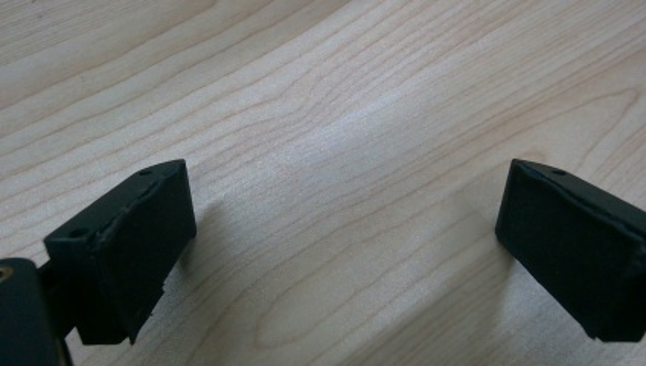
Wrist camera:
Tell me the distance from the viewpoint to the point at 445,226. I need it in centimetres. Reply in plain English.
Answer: The camera depth at the point at 445,226 is 10.0 cm.
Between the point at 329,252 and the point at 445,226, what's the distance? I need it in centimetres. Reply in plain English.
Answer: distance from the point at 329,252 to the point at 445,226 is roughly 3.6 cm
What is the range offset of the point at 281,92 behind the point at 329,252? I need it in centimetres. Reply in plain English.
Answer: Measured from the camera, the point at 281,92 sits behind the point at 329,252 by 2.1 cm.
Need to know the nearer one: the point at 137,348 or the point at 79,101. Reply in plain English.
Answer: From the camera's viewpoint, the closer of the point at 137,348 and the point at 79,101 is the point at 137,348.
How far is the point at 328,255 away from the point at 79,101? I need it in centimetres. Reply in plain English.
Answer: The point at 79,101 lies at a distance from the point at 328,255 of about 10.3 cm.
